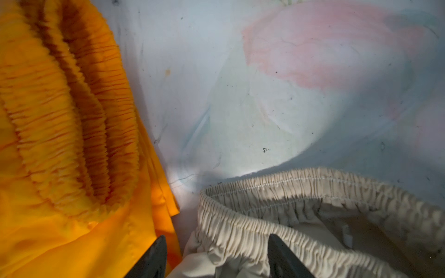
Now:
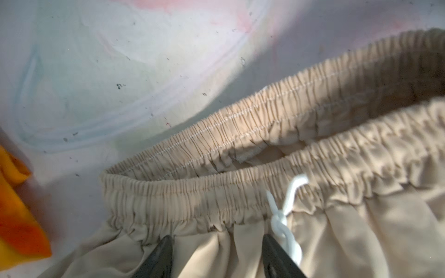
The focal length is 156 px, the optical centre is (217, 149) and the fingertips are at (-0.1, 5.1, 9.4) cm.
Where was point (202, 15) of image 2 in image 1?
[354, 98]
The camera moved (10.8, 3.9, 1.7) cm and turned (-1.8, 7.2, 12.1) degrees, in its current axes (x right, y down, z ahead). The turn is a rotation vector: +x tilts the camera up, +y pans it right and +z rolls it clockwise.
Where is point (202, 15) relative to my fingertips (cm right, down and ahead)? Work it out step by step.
Same point in image 1: (354, 98)
Lens distortion: small
Without the rotation = (354, 98) rotated by (1.8, -7.2, -12.1) degrees = (312, 74)
Parallax in x = 312 − 202 = 110 px
Pixels from centre = 312 − 217 = 95 px
Depth = (focal length × move right − pixels from centre × move ahead) ÷ parallax = (156 × 10.8 − 95 × 1.7) ÷ 110 = (1684.8 − 161.5) ÷ 110 = 1523.3 ÷ 110 = 13.8 cm
Right of the camera ≈ -1.3 cm
Down from the camera ≈ -11.1 cm
From the fingertips = (right, down, depth) − fingertips = (-1.3, -11.1, 13.8) − (-0.1, 5.1, 9.4) = (-1.2, -16.2, 4.4) cm
Between the fingers? no
